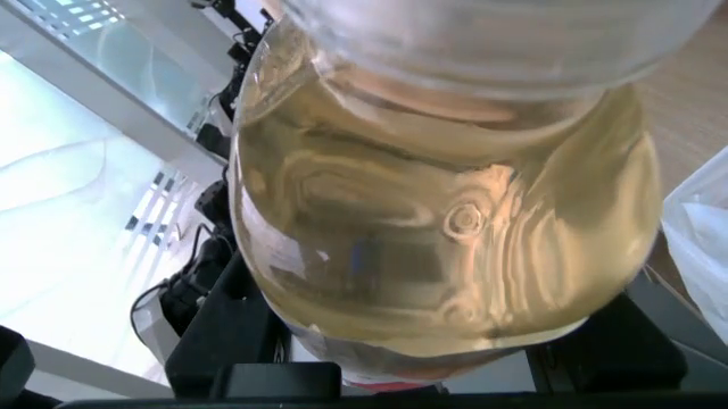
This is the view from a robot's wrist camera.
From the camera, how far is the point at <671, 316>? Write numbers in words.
nine hundred fifty-eight millimetres
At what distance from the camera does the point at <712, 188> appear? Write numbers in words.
three hundred fifty-two millimetres
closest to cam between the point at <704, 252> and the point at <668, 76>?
the point at <704, 252>
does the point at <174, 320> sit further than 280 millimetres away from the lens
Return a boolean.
true
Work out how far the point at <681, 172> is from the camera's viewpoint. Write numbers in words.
four hundred eighty-two millimetres
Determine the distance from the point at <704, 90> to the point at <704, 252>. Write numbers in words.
three hundred thirty-five millimetres
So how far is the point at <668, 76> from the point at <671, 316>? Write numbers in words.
seven hundred nine millimetres
